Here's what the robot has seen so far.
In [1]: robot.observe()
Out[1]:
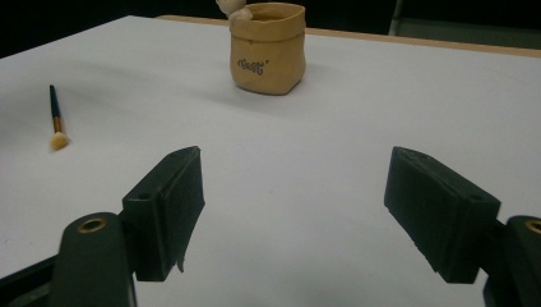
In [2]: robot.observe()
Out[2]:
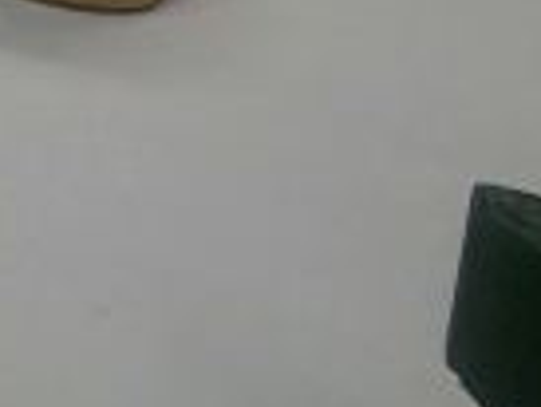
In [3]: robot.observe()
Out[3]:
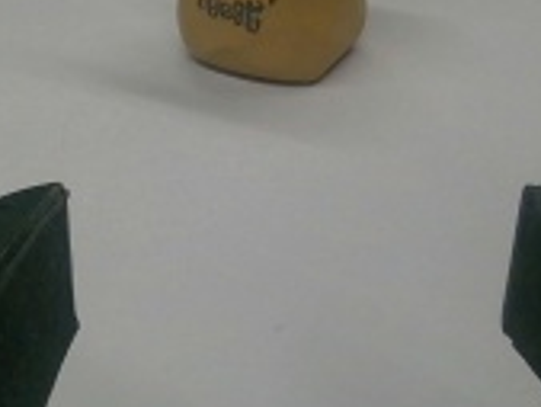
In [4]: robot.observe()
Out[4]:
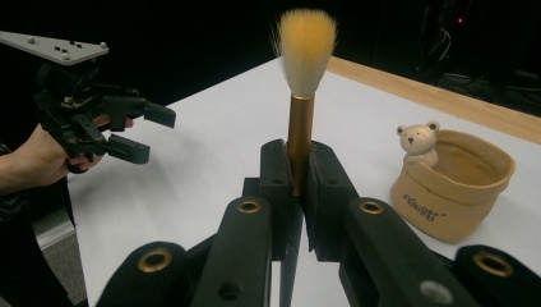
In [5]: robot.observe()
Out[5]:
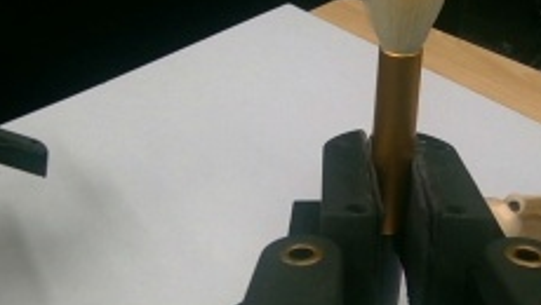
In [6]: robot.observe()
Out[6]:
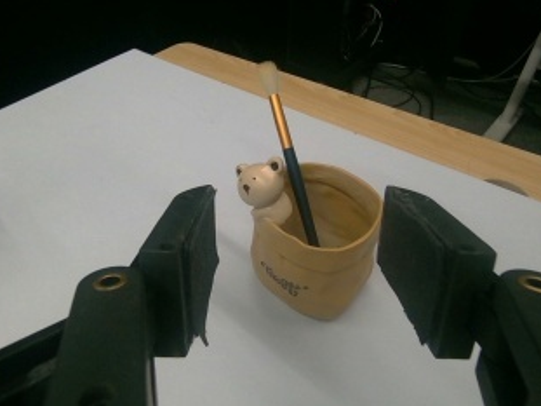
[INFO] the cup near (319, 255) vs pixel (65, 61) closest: cup near (319, 255)
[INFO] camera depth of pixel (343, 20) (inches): 63.5
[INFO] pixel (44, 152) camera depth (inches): 16.3
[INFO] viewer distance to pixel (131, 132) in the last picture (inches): 16.9
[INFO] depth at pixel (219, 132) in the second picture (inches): 9.7
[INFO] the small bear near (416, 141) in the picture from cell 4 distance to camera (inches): 9.0
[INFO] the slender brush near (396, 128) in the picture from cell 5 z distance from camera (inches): 3.6
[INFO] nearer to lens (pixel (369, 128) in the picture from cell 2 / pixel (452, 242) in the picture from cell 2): pixel (452, 242) in the picture from cell 2
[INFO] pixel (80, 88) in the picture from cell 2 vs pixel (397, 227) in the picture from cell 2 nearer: pixel (397, 227) in the picture from cell 2
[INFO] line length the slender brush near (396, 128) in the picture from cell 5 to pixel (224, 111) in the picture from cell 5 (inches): 16.1
